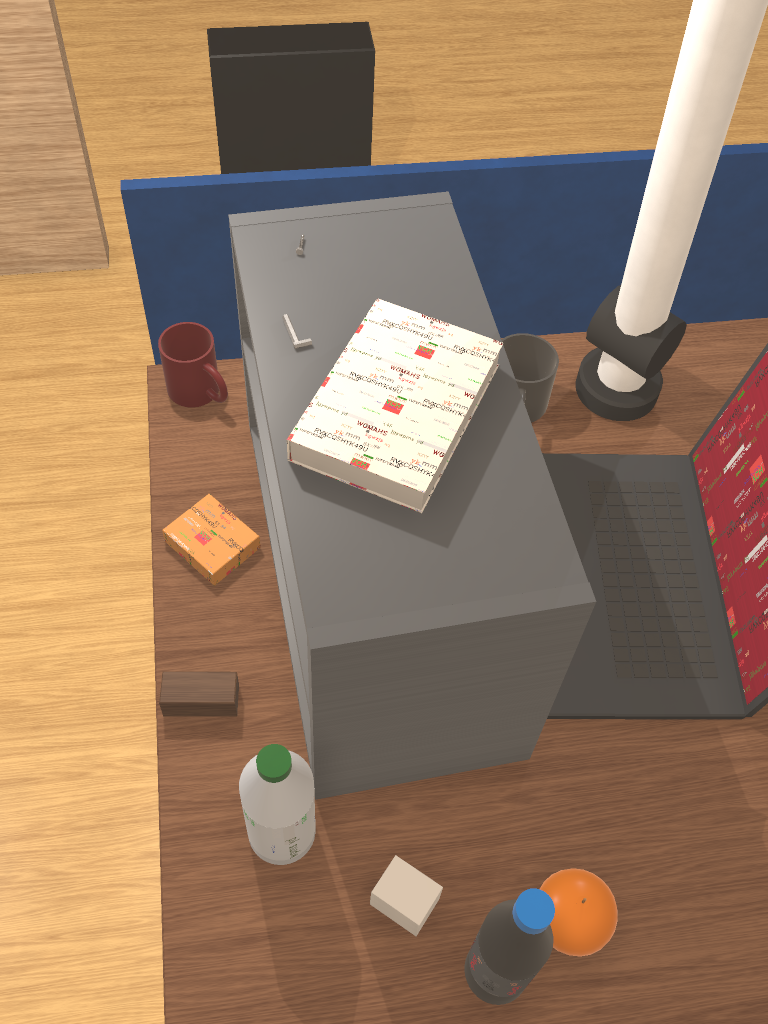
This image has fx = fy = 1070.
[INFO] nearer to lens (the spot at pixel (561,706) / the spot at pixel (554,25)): The spot at pixel (561,706).
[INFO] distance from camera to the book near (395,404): 0.913 m.
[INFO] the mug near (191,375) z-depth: 1.323 m.
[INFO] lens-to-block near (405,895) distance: 1.003 m.
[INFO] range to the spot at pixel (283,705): 1.151 m.
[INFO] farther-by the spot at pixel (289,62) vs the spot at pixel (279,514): 1.375 m.
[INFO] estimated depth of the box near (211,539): 1.233 m.
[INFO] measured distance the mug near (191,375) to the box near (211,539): 0.223 m.
